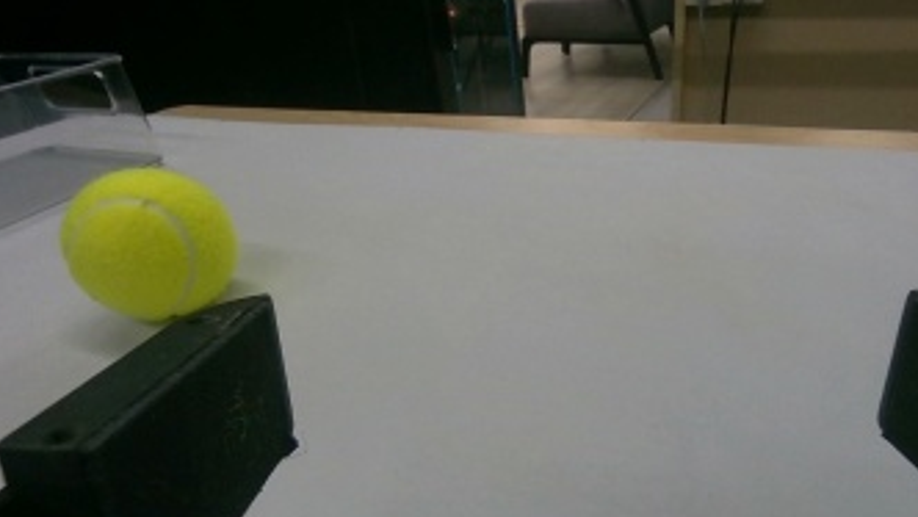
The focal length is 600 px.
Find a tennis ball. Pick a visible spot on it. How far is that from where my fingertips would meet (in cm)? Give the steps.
Where the fingertips would meet: at (588, 372), depth ≈ 11.2 cm
Tennis ball: at (147, 236), depth ≈ 24.1 cm
Forward = object depth − fingertip depth = 24.1 − 11.2 = 12.9 cm
Right of the fingertips ≈ -16.7 cm
Down from the fingertips ≈ -4.5 cm
Total distance = √(forward² + right² + down²) = √(12.9² + (-16.7)² + (-4.5)²) = 21.6 cm
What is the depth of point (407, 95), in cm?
143.9
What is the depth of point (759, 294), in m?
0.258
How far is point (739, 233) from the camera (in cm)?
30.0
